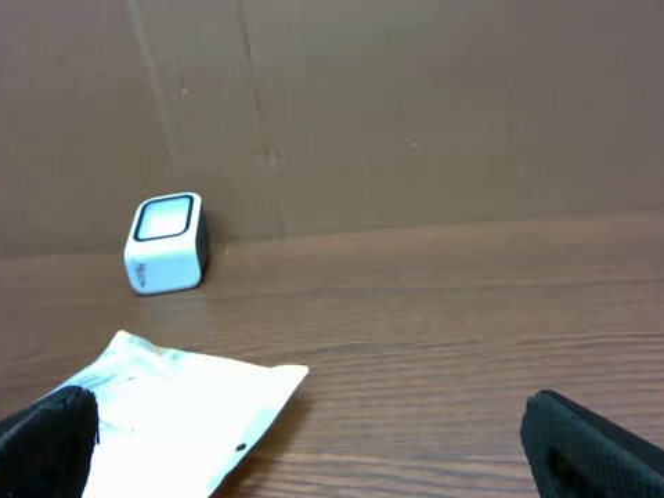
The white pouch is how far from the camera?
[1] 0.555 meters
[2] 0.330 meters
2
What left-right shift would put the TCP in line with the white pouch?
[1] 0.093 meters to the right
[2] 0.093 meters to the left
2
